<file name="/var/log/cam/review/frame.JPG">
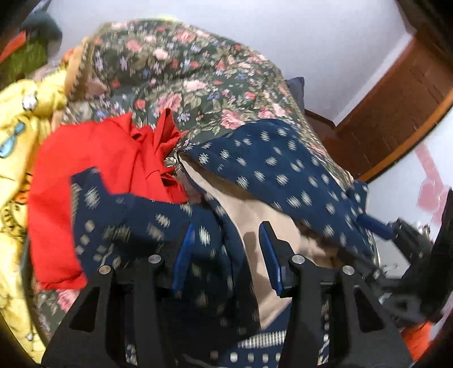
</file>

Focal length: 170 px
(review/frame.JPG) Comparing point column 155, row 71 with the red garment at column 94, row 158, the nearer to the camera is the red garment at column 94, row 158.
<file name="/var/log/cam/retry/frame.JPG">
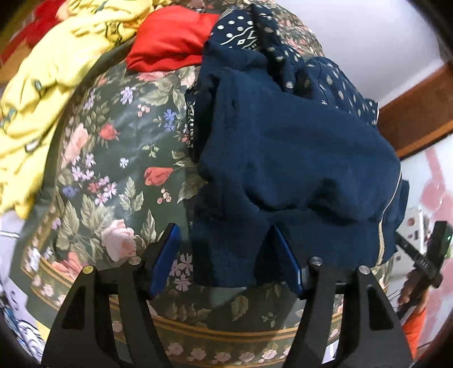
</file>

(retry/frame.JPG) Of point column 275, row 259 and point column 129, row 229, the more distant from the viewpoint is point column 129, row 229.
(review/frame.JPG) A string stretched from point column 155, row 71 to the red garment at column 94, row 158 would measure 262 millimetres.
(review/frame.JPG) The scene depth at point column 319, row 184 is 172 millimetres.
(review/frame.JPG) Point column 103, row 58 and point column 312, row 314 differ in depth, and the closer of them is point column 312, row 314.
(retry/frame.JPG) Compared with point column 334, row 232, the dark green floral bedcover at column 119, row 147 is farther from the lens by 38 millimetres.
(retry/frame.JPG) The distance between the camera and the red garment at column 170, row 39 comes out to 174 millimetres.
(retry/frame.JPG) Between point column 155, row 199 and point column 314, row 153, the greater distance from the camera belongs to point column 155, row 199.
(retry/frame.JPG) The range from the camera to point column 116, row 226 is 128 millimetres.
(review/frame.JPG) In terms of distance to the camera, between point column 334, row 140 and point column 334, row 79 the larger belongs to point column 334, row 140.
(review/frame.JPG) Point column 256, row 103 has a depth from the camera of 396 millimetres.
